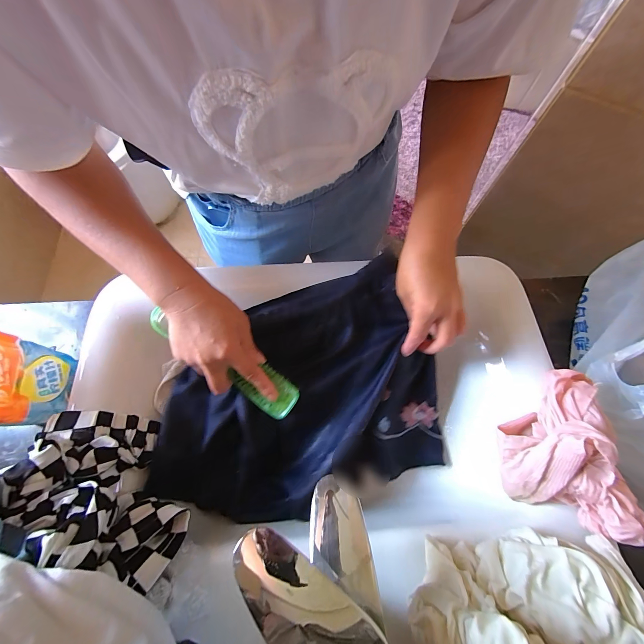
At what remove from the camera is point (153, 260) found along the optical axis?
0.934ft

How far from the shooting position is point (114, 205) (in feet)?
0.909

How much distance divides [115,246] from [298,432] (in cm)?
28.0

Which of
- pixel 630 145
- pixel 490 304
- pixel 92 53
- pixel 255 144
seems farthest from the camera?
pixel 630 145

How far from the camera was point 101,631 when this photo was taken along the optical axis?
0.180m

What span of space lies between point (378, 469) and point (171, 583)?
24.1cm

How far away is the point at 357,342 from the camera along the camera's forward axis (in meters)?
0.368

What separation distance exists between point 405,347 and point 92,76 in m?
0.343

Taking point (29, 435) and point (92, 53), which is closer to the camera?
point (92, 53)

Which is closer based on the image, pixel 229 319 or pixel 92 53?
pixel 92 53

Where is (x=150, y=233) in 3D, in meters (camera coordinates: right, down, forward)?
(-0.169, -0.088, 0.293)

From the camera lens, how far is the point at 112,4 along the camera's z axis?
152mm

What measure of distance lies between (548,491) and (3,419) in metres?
0.567

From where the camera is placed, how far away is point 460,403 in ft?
1.309

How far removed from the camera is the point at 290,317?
370mm

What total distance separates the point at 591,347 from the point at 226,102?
0.491 metres

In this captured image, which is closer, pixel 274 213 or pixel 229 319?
pixel 229 319

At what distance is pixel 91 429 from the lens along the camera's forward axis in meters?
0.305

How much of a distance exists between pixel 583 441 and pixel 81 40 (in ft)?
1.491

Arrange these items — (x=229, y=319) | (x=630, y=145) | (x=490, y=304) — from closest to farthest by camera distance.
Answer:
(x=229, y=319) → (x=490, y=304) → (x=630, y=145)

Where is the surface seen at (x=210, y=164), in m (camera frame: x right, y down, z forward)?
(-0.095, -0.133, 0.249)

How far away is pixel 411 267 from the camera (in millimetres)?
310

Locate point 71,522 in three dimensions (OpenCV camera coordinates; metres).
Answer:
(-0.188, 0.150, 0.227)
